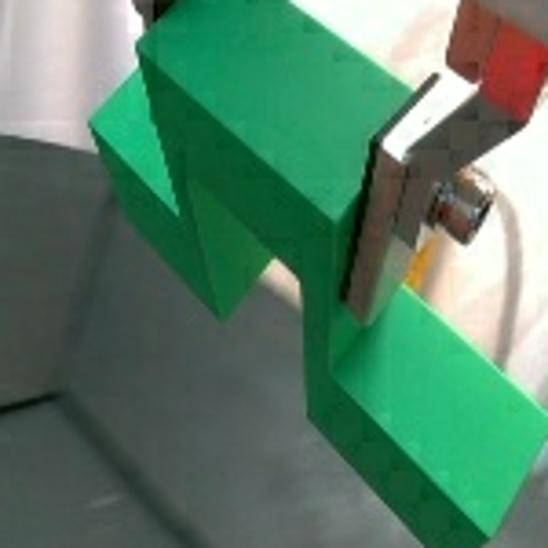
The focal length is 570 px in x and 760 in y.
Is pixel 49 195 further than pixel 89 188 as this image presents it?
No

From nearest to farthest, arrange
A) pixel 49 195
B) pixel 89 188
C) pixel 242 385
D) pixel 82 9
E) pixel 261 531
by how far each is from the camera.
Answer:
pixel 261 531 → pixel 242 385 → pixel 49 195 → pixel 89 188 → pixel 82 9

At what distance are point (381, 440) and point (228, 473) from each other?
0.382 metres

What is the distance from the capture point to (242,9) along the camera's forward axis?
0.415 feet

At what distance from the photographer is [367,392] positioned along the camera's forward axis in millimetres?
146

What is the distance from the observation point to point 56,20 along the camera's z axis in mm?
892

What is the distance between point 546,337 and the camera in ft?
1.833

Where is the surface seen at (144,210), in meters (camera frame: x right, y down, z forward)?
(-0.044, -0.016, 0.190)

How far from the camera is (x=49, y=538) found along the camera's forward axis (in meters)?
0.421

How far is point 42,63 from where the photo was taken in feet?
2.963

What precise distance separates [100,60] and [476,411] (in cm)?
88.8

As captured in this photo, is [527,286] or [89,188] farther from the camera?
[89,188]

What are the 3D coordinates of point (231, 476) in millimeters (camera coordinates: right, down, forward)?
(-38, 136, 506)

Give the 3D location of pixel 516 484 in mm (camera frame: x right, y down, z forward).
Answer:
(57, 37, 136)

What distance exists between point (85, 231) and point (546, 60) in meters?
0.603

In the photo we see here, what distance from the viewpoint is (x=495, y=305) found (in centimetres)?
57.9

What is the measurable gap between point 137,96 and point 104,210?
494 mm

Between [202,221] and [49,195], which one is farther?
[49,195]

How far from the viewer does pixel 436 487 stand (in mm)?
138

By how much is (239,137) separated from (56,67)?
2.940 feet

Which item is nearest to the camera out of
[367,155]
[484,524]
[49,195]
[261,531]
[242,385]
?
[367,155]

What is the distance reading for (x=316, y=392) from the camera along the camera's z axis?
0.534ft

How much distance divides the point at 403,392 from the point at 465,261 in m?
0.477
